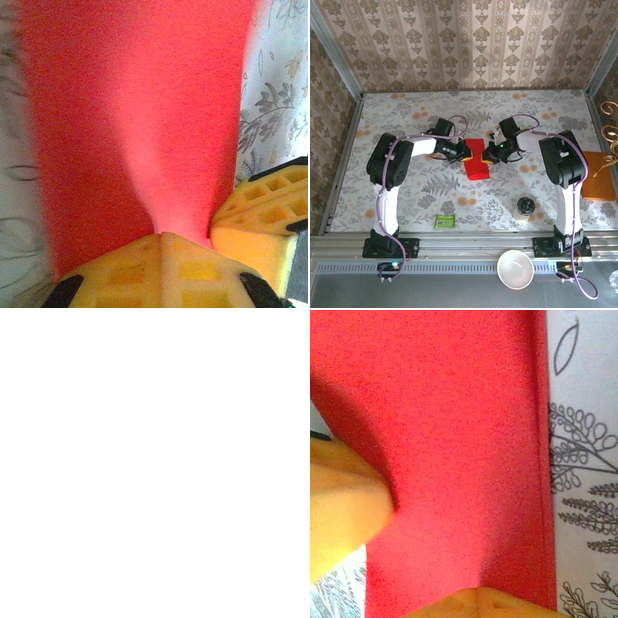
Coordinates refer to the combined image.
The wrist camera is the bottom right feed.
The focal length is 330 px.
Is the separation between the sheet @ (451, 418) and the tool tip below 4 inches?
Yep.

